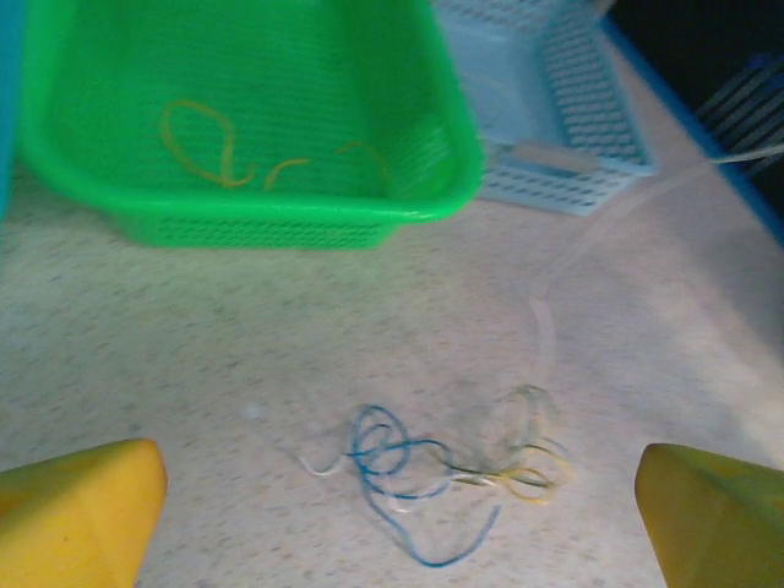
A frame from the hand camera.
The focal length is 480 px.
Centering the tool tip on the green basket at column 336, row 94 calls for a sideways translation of 6 centimeters to the left.
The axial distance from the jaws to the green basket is 40 centimeters.
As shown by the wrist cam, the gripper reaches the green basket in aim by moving up.
